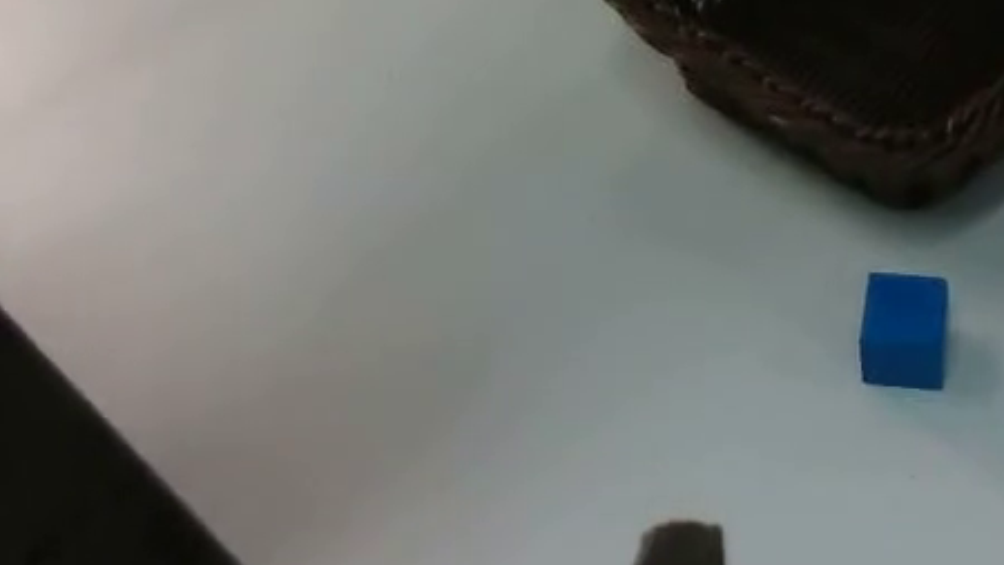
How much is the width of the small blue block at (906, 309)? 27 mm
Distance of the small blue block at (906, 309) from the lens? 464 mm
